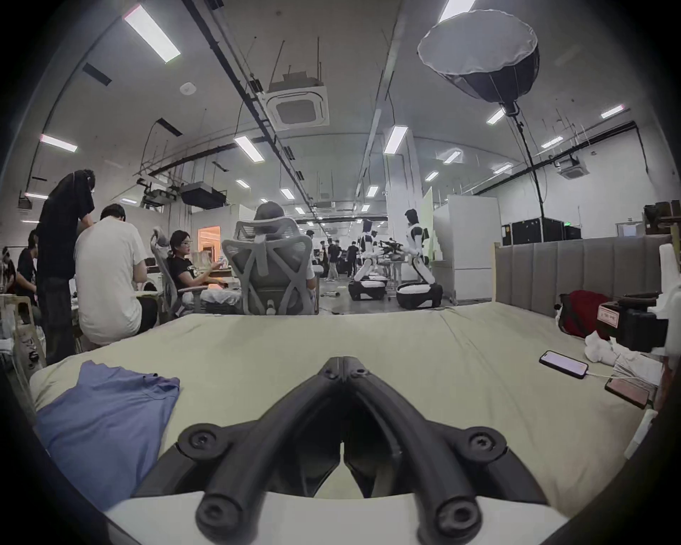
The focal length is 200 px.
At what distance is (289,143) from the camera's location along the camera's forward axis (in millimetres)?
5758

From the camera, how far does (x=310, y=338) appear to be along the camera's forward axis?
29.06 inches

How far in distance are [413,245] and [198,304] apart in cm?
278.6

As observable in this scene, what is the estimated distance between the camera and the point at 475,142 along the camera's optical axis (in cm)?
519.9

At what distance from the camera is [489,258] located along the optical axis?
9.033ft

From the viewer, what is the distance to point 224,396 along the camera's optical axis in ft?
1.138

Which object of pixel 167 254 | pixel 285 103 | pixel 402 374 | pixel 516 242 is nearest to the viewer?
pixel 402 374

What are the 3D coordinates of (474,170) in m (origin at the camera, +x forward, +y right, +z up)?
(6.065, 5.159, 3.993)

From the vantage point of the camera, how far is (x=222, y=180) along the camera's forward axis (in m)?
6.197

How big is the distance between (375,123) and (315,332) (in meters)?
5.157

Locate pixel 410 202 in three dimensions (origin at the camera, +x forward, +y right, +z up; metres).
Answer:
(5.711, 2.131, 2.152)

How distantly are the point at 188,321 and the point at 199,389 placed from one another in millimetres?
738

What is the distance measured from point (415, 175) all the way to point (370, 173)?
177.0 cm

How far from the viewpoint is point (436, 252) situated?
3444mm

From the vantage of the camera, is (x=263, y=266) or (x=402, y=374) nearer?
(x=402, y=374)

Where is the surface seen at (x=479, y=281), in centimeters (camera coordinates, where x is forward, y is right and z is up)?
(281.7, 225.5, -13.8)

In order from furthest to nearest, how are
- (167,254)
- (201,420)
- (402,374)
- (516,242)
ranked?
(516,242) → (167,254) → (402,374) → (201,420)

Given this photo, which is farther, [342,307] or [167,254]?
[342,307]

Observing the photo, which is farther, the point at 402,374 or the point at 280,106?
the point at 280,106

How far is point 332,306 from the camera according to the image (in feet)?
11.048

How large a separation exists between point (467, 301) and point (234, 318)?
324.1 cm

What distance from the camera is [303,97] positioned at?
2238mm

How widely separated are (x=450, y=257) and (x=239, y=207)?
6.636 m
